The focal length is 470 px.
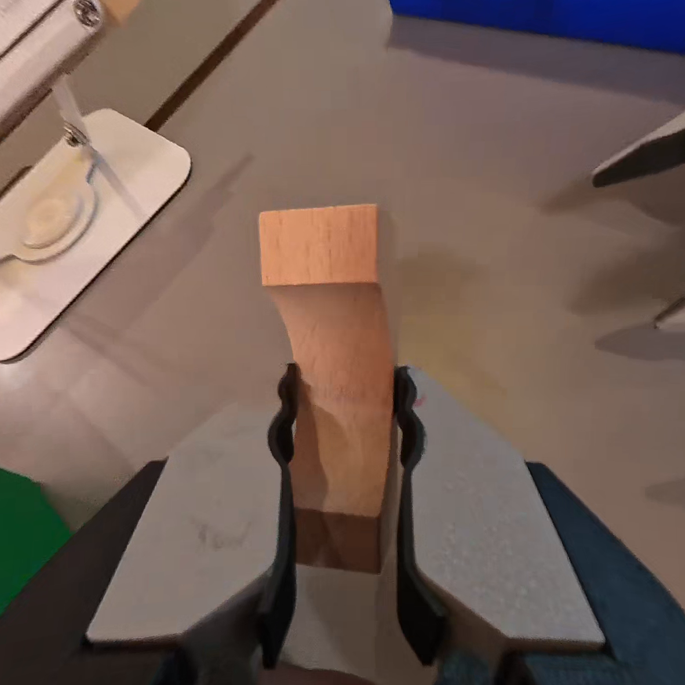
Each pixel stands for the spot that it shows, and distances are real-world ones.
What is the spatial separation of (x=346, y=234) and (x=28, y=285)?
0.38 metres

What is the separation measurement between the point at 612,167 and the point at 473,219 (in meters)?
0.12

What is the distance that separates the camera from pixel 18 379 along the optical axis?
13.89 inches

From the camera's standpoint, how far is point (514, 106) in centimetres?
33.8

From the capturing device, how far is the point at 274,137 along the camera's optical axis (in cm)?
39.5

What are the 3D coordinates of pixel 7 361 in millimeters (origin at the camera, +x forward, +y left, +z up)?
(365, 258, -18)

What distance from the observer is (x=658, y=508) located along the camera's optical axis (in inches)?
7.79

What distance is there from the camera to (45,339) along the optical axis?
0.36 meters

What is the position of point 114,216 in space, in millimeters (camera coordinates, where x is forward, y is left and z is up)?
(403, 185, 97)

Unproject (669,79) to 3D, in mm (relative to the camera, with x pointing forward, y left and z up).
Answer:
(310, -200, 156)

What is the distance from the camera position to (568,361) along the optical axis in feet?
0.79

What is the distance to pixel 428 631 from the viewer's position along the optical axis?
0.218 feet

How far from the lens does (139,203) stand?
400mm

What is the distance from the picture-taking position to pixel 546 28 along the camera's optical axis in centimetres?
35.5
